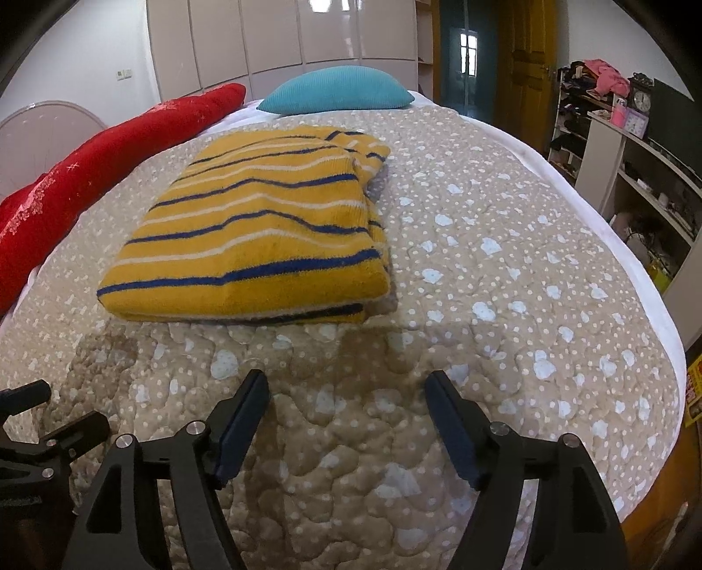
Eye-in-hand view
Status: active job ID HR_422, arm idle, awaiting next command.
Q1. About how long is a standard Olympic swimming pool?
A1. 50 metres

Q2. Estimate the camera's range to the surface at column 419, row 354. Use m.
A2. 0.132 metres

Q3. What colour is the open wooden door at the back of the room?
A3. Brown

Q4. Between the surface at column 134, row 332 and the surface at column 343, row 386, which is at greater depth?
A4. the surface at column 134, row 332

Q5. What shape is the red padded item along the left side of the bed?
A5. It is long and roughly tube-shaped, like a bolster.

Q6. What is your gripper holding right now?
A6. My gripper isn't holding anything; its fingers are open and empty.

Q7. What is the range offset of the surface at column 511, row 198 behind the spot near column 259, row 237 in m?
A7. 0.097 metres

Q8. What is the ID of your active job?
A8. The active job ID is HR_422.

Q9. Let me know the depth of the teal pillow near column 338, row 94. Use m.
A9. 0.565 metres

